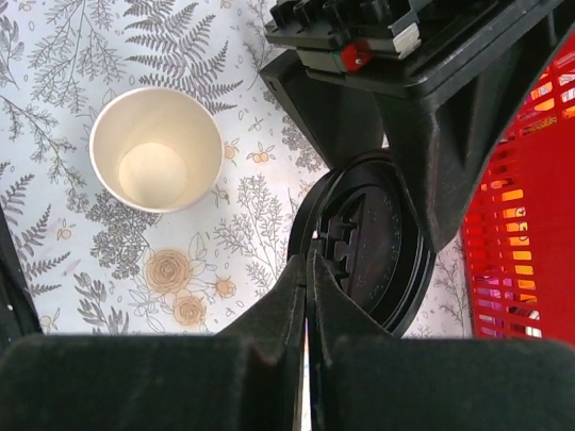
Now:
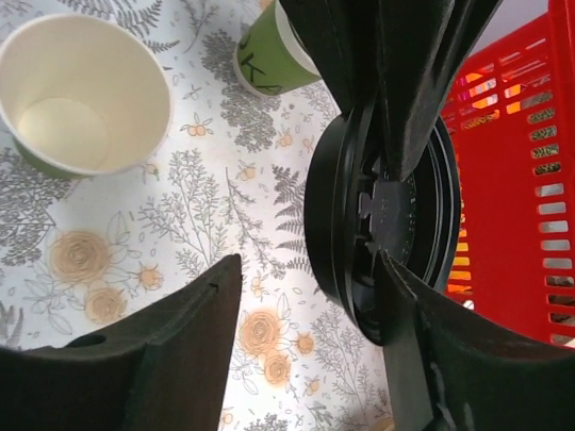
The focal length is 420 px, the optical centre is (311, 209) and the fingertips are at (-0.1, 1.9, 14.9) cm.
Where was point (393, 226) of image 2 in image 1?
[375, 258]
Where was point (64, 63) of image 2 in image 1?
[145, 121]
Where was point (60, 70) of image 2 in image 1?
[144, 126]
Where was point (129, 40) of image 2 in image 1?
[190, 101]
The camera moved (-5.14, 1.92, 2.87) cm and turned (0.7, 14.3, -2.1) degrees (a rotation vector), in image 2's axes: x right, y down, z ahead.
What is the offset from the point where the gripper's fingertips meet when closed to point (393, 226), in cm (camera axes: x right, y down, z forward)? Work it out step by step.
Match in image 1: (375, 258)
Lens distortion: small
Without the rotation = (375, 258) rotated by (-0.7, -14.3, 2.1) degrees = (268, 263)
Shift in x = 268 - 393 = -125 px
Pixels from centre = 268 - 311 = -43 px
Depth = (focal length * move right - pixels from centre * move ahead) / shift = (420 * (-5.14) - (-43) * 2.87) / (-125) = (-2158.8 - (-123.41)) / (-125) = -2035.39 / (-125) = 16.3 cm
Right of the camera = (x - centre x) * depth / focal length = (393 - 311) * 16.3 / 420 = 3.2 cm
Down from the camera = (y - centre y) * depth / focal length = (226 - 209) * 16.3 / 420 = 0.7 cm
From the fingertips = (right, down, depth) - fingertips = (3.2, 0.7, 16.3) - (-0.1, 1.9, 14.9) = (3.3, -1.2, 1.4) cm
Between the fingers? no
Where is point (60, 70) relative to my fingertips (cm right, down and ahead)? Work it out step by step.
Match in image 1: (144, 126)
Lens distortion: small
Without the rotation = (144, 126) rotated by (-0.7, -14.3, 2.1) degrees = (11, 111)
Shift in x = 11 - 60 = -49 px
Pixels from centre = 11 - 311 = -300 px
Depth = (focal length * move right - pixels from centre * move ahead) / shift = (420 * (-5.14) - (-300) * 2.87) / (-49) = (-2158.8 - (-861)) / (-49) = -1297.8 / (-49) = 26.5 cm
Right of the camera: about -16.1 cm
Down from the camera: about -8.9 cm
From the fingertips = (right, down, depth) - fingertips = (-16.1, -8.9, 26.5) - (-0.1, 1.9, 14.9) = (-16.0, -10.8, 11.6) cm
Between the fingers? no
